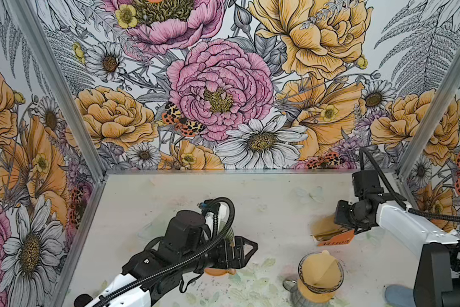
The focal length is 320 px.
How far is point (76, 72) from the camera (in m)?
0.98
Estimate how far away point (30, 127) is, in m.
0.88
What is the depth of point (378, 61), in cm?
96.6
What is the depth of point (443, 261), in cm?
50.5
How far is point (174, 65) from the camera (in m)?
0.97
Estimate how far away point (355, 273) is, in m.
0.97
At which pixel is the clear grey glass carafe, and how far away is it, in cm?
(303, 306), 85.6 cm
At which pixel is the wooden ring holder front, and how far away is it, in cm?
(310, 295), 80.9 cm
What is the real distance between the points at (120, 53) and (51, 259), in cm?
64.9
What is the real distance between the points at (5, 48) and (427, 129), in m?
1.29
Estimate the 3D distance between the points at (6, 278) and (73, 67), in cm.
62.8
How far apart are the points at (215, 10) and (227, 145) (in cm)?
45.2
